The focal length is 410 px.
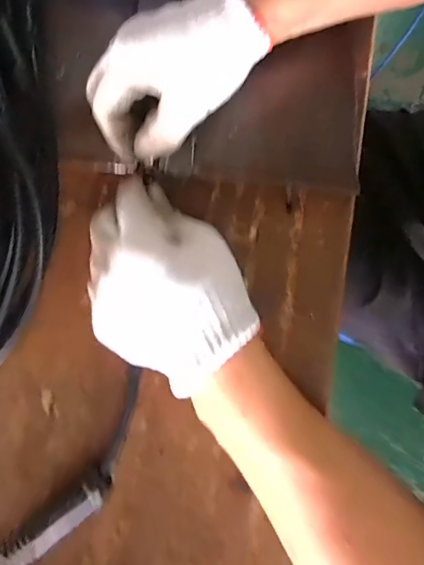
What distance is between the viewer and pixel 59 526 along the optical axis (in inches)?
12.43

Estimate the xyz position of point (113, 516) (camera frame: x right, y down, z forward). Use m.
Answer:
(-0.068, 0.141, 0.338)

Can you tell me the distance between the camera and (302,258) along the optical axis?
34.0cm

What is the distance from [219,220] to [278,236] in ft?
0.159

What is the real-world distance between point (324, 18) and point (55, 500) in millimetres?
382

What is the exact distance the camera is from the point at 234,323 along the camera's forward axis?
26.8cm

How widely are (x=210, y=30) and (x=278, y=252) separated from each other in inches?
7.05

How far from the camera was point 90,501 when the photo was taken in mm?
315

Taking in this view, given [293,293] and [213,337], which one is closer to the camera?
[213,337]

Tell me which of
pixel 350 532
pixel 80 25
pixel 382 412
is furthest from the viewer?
pixel 382 412

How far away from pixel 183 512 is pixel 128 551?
0.135 ft

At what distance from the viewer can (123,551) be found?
339 mm

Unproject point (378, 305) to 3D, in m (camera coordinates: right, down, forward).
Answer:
(0.159, 0.009, 0.438)

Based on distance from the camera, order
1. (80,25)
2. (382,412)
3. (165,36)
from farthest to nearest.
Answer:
(382,412), (80,25), (165,36)

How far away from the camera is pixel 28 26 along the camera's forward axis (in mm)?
299

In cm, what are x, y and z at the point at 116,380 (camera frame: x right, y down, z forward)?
(-7.3, 6.2, 34.4)

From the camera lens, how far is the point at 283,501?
292 mm

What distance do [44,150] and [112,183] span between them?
6.2 cm

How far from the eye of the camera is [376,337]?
47.5cm

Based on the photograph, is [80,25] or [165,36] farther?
[80,25]

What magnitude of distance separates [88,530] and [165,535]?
51 mm

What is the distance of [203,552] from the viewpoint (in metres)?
0.342
